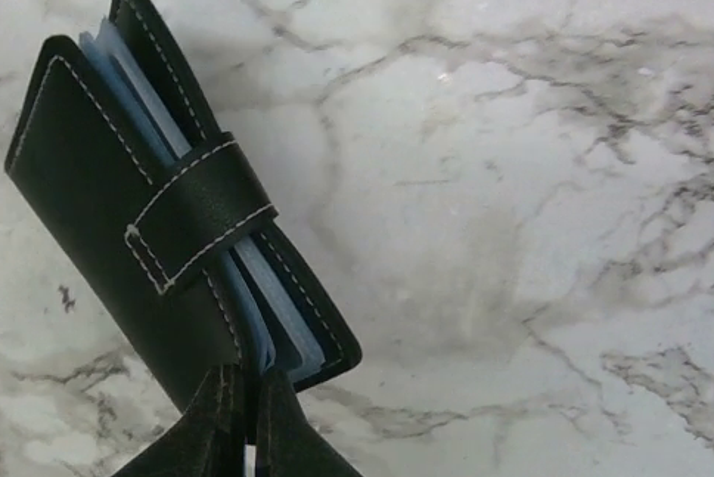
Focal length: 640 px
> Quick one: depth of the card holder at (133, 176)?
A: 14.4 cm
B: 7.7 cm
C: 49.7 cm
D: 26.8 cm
A: 14.4 cm
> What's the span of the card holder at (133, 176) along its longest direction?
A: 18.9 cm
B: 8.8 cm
B: 8.8 cm
